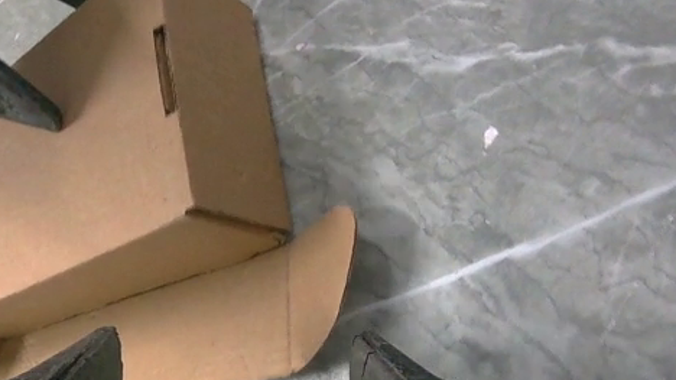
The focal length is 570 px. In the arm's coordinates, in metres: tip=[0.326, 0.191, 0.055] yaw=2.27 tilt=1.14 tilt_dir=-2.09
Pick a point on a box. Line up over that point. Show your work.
Box: at (136, 220)
Where the gripper would land: (311, 337)
Error right in the image ≈ -0.034 m
Error up in the image ≈ 0.034 m
Image right, in the arm's axes = (cos(yaw), sin(yaw)) = (cos(2.27), sin(2.27)) = (-0.644, 0.765)
Image up, in the arm's axes = (-sin(yaw), cos(yaw)) = (-0.765, -0.644)
Move = error right × image right + error up × image up = -0.034 × (-0.644, 0.765) + 0.034 × (-0.765, -0.644) = (-0.004, -0.048) m
Goal = tip + move = (0.326, 0.191) + (-0.004, -0.048) = (0.322, 0.143) m
Distance to move = √((-0.004)² + (-0.048)²) = 0.048 m
Lined up already (within 0.02 m)? 0.048 ≥ 0.02, so no
